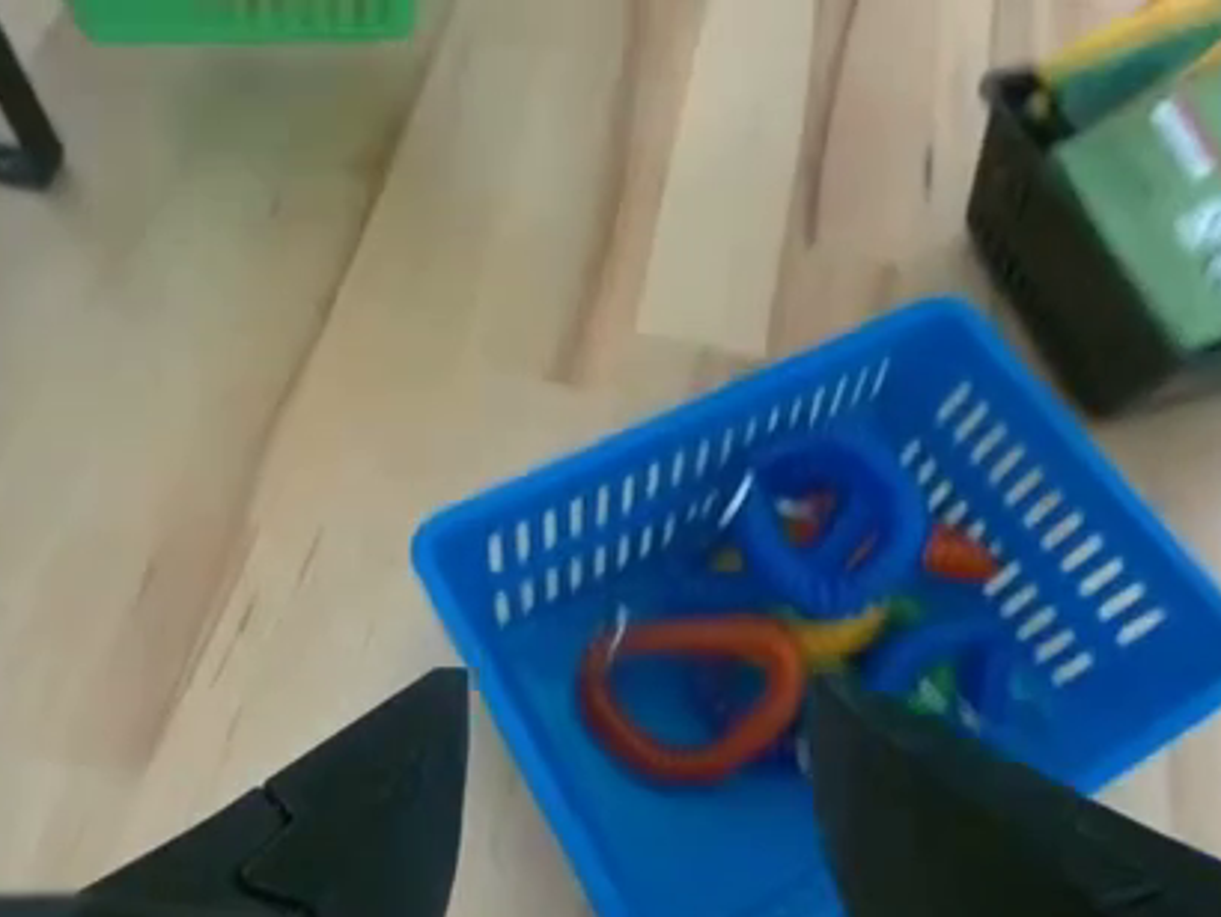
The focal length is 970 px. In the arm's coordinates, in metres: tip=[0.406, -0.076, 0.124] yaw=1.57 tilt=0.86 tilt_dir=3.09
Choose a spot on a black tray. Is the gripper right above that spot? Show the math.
Black tray: pixel (1121, 367)
Spot straight below the gripper: (596, 846)
Gap right in the picture ≈ 0.154 m
Gap up in the picture ≈ 0.138 m
Picture right, in the arm's axes = (cos(yaw), sin(yaw)) = (cos(1.57), sin(1.57)) = (0.001, 1.000)
Picture up, in the arm's axes = (-sin(yaw), cos(yaw)) = (-1.000, 0.001)
Move = gap right × picture right + gap up × picture up = 0.154 × (0.001, 1.000) + 0.138 × (-1.000, 0.001) = (-0.138, 0.154) m
Goal = tip + move = (0.406, -0.076) + (-0.138, 0.154) = (0.268, 0.078) m
Distance to move = √((-0.138)² + 0.154²) = 0.207 m
Lined up (within 0.02 m)? 0.207 ≥ 0.02, so no
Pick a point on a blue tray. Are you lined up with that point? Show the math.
Blue tray: pixel (698, 861)
Spot straight below the gripper: (596, 846)
Gap right in the picture ≈ 0.030 m
Gap up in the picture ≈ 0.007 m
Picture right, in the arm's axes = (cos(yaw), sin(yaw)) = (cos(1.57), sin(1.57)) = (0.001, 1.000)
Picture up, in the arm's axes = (-sin(yaw), cos(yaw)) = (-1.000, 0.001)
Move = gap right × picture right + gap up × picture up = 0.030 × (0.001, 1.000) + 0.007 × (-1.000, 0.001) = (-0.007, 0.030) m
Goal = tip + move = (0.406, -0.076) + (-0.007, 0.030) = (0.399, -0.046) m
Distance to move = √((-0.007)² + 0.030²) = 0.031 m
Lined up (within 0.02 m)? 0.031 ≥ 0.02, so no
